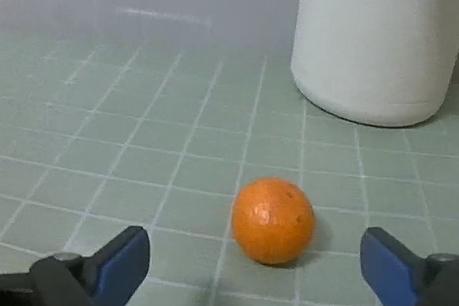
sensor-to-small orange distance (millimetres) ... 193
the small orange width estimate (millimetres) ... 37
